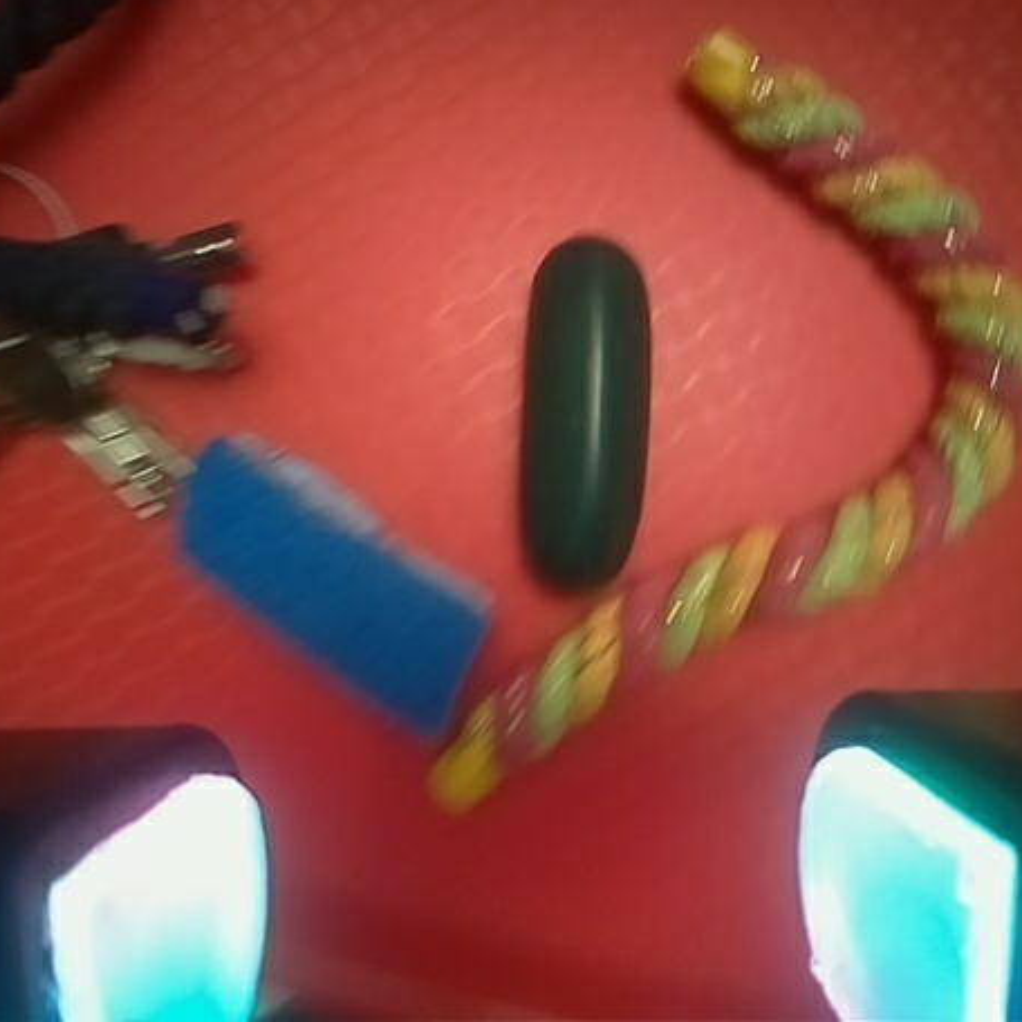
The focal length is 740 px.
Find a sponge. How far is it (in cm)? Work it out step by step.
Pixel: (272, 530)
Edges: (193, 474), (463, 675)
Size in the image = √((463 - 193)² + (675 - 474)²) = 337 px
Actual size ≈ 7.5 cm
Distance from the camera = focal length · actual size / size in the image = 740 · 7.5 / 337 = 16.5 cm
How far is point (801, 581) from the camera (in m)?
0.16
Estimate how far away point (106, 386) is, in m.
0.17
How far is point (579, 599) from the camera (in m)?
0.17
